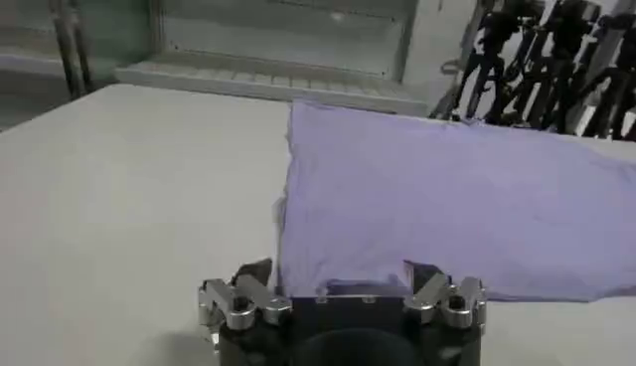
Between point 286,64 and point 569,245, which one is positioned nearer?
point 569,245

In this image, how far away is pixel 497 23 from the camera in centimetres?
105.3

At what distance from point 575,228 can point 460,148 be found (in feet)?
0.659

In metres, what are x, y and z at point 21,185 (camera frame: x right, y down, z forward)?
(-0.250, -0.001, 0.273)

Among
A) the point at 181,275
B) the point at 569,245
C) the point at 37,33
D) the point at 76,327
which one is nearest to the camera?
the point at 76,327

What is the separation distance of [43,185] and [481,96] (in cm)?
120.3

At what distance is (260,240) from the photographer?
255mm

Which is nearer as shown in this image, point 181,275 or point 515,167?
point 181,275

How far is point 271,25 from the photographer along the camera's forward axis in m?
1.197

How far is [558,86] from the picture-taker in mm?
1210

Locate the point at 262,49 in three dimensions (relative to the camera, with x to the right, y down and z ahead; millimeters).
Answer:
(-212, -520, 1233)

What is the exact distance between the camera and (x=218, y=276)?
0.216 m

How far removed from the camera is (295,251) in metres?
0.248

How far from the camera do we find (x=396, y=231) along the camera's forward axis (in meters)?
0.288

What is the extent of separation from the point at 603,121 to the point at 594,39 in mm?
351

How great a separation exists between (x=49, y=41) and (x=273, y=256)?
1.266 m

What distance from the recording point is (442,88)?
1.343m

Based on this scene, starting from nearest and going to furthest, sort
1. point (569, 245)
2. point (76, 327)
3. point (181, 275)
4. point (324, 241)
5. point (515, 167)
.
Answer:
point (76, 327)
point (181, 275)
point (324, 241)
point (569, 245)
point (515, 167)

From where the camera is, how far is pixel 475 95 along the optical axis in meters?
1.104

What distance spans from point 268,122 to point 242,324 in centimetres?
40.4

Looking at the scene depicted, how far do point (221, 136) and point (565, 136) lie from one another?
2.193 feet

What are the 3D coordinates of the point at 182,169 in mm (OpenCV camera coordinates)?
(-139, -18, 334)

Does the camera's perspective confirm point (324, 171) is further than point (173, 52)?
No
